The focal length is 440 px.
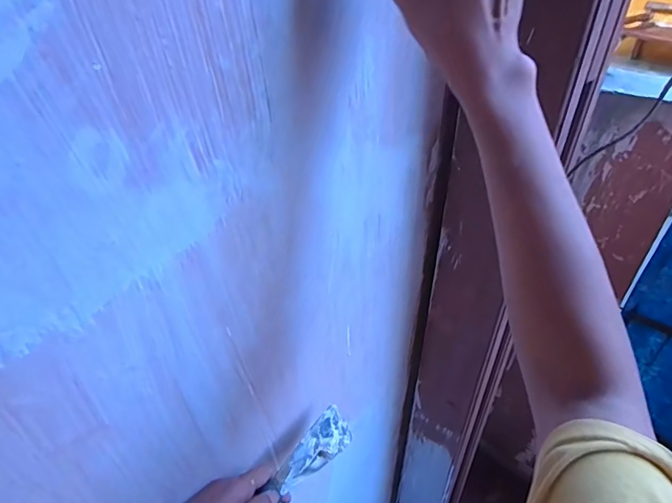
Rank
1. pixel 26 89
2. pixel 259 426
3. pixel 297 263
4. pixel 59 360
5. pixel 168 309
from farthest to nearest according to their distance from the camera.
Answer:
1. pixel 259 426
2. pixel 297 263
3. pixel 168 309
4. pixel 59 360
5. pixel 26 89

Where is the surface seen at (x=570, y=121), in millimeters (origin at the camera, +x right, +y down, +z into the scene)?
(230, -126, 420)

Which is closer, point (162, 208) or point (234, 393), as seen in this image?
point (162, 208)

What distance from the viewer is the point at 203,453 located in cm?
38.6

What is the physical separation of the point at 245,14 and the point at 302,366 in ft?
1.09

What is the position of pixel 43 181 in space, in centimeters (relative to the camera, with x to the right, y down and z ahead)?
(-13.5, -3.2, 21.1)

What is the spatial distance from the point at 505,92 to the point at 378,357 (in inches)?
17.17

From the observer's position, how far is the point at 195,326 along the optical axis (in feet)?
1.05

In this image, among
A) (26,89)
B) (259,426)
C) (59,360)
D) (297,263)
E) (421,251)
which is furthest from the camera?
(421,251)

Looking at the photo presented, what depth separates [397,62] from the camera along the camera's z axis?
14.95 inches

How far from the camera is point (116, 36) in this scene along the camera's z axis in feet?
0.69

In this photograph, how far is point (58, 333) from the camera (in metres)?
0.24

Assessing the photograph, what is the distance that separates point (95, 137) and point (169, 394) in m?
0.19

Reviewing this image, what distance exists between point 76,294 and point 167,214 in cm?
6.5

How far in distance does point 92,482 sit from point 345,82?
336mm

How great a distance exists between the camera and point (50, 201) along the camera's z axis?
8.50 inches

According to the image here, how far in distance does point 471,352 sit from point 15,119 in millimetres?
565

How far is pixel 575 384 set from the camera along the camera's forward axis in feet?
0.87

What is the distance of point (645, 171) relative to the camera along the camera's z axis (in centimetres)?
81.1

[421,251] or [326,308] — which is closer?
[326,308]

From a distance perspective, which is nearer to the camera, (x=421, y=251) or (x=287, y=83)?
(x=287, y=83)

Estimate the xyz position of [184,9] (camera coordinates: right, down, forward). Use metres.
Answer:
(-0.076, -0.121, 0.229)

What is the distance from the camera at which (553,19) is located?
366mm
